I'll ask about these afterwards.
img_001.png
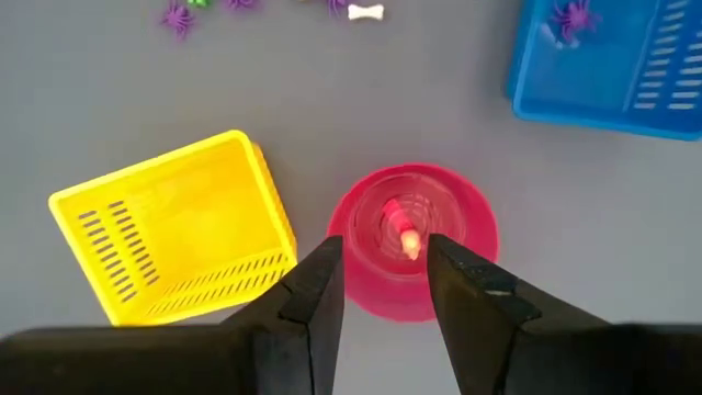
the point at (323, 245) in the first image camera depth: 9.7 cm.
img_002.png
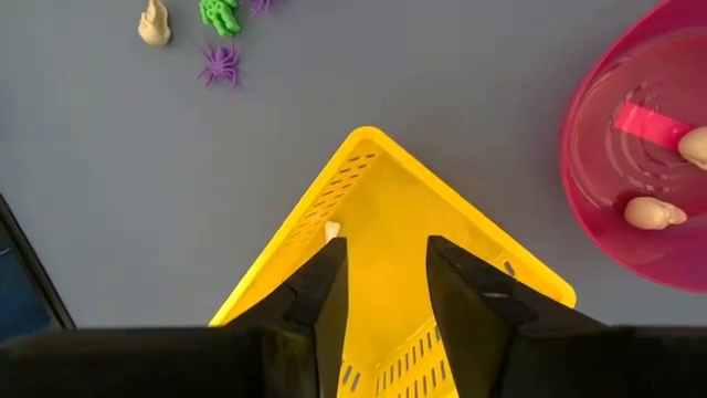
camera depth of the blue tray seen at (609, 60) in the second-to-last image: 24.7 cm.
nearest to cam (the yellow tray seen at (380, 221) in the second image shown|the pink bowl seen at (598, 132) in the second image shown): The pink bowl.
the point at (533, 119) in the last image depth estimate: 17.8 cm.
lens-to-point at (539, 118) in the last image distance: 17.7 cm.
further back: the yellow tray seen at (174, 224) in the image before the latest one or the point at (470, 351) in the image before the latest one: The yellow tray seen at (174, 224) in the image before the latest one.
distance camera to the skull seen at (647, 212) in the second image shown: 16.3 cm.
